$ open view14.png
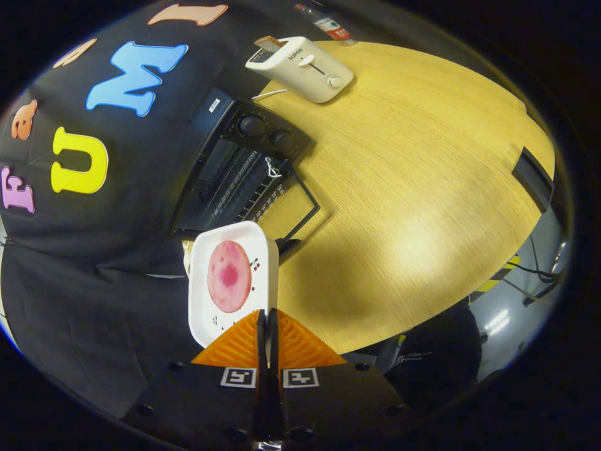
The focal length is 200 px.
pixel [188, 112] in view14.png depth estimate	21.2 inches
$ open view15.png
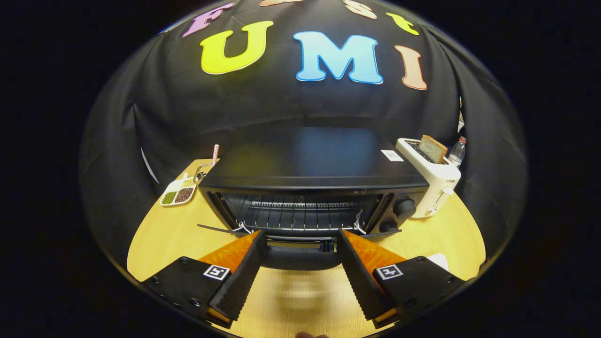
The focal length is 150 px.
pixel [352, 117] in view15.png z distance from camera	22.6 inches
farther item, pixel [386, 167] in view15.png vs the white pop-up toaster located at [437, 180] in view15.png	the white pop-up toaster located at [437, 180] in view15.png
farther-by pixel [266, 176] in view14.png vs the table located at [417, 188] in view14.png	5.7 inches
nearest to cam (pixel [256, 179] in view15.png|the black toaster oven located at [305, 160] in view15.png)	pixel [256, 179] in view15.png
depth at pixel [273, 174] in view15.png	7.8 inches
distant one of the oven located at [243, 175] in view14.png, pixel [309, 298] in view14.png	the oven located at [243, 175] in view14.png
